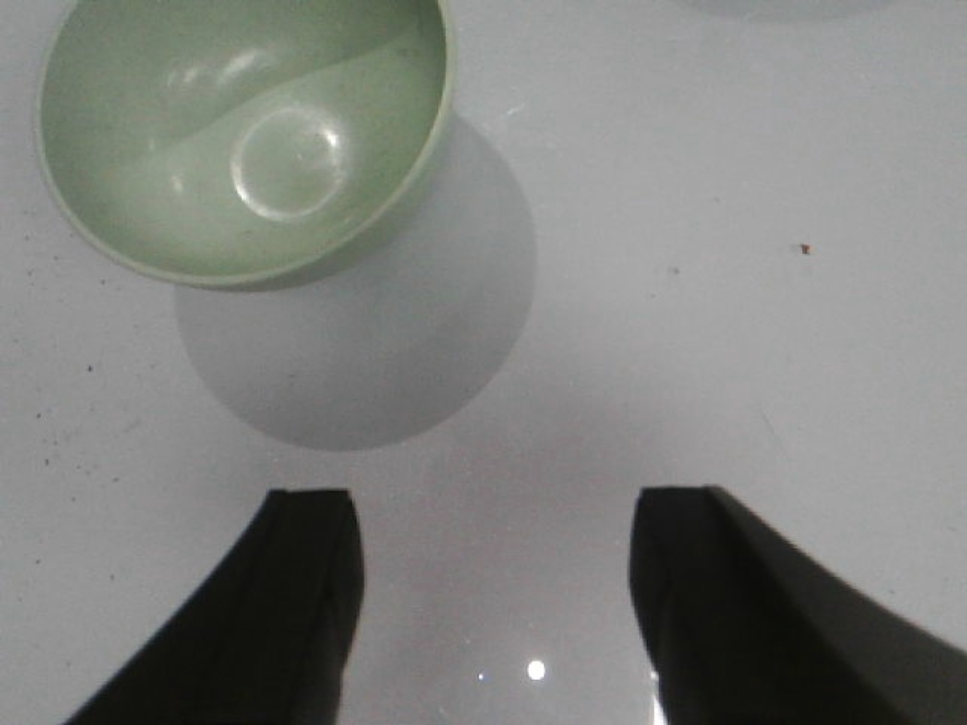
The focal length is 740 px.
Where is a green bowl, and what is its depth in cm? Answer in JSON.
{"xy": [233, 144], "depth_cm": 30.1}
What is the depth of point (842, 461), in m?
0.25
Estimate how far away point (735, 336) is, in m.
0.26
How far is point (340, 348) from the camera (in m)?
0.28
